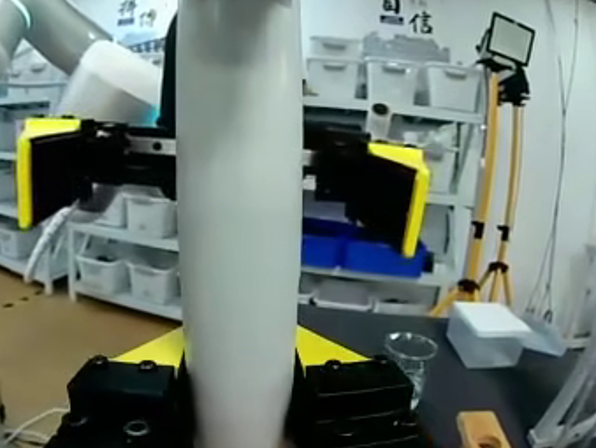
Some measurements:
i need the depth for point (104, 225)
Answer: approx. 2.09 m
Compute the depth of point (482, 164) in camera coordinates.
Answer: approx. 1.64 m
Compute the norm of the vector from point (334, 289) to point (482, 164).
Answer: approx. 1.07 m
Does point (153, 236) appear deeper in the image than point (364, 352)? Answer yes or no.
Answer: yes
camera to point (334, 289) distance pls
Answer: approx. 2.15 m
